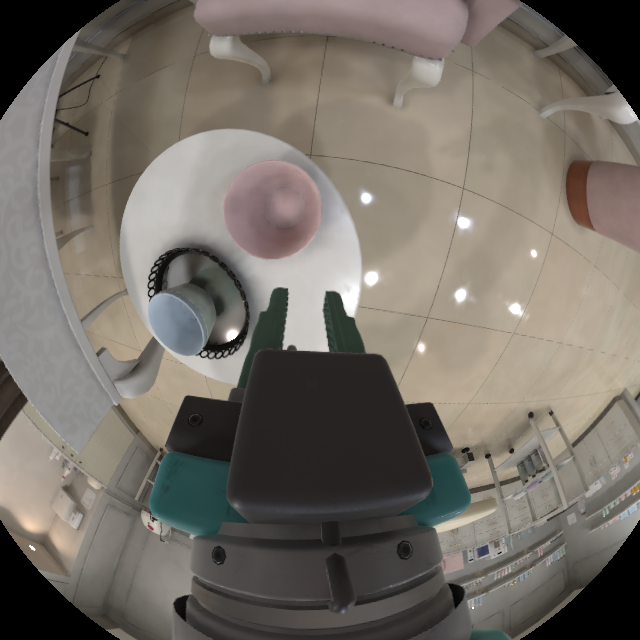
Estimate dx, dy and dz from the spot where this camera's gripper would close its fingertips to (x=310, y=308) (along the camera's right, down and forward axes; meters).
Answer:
(-0.004, -0.002, 0.173)

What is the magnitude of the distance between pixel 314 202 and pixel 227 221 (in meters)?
0.103

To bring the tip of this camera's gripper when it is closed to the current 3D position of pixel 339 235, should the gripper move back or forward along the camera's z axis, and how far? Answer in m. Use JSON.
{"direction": "forward", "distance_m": 0.113}

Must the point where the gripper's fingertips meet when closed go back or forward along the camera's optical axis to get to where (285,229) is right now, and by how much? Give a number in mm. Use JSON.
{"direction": "forward", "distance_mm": 110}

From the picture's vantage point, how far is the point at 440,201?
23.28 inches

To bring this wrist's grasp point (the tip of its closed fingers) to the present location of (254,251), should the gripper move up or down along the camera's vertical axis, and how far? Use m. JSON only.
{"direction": "up", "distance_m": 0.062}

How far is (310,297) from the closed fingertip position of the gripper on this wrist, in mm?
165

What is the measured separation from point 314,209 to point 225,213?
0.339 ft

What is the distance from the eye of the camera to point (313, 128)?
1.703 feet

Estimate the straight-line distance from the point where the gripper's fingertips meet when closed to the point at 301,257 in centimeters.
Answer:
15.2

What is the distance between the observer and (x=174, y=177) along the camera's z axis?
0.807ft

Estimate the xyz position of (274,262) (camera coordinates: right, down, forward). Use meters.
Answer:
(-0.064, -0.081, 0.309)

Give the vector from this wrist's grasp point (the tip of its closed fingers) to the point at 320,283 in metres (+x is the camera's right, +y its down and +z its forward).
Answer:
(0.011, -0.036, 0.151)

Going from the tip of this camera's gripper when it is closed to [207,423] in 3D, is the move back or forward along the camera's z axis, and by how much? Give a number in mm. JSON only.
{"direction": "back", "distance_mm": 116}

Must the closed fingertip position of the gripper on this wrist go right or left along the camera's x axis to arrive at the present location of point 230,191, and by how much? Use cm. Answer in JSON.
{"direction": "left", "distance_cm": 8.6}

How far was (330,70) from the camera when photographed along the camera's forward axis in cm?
39.6

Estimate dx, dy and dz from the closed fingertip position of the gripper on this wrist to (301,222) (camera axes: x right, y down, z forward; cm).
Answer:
(-1.3, -10.9, 10.2)

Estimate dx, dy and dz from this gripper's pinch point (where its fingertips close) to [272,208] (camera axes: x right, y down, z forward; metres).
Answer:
(-0.051, -0.129, 0.099)

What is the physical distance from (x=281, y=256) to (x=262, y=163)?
0.340 feet

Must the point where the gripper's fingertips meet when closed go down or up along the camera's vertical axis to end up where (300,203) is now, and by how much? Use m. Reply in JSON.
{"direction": "up", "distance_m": 0.132}
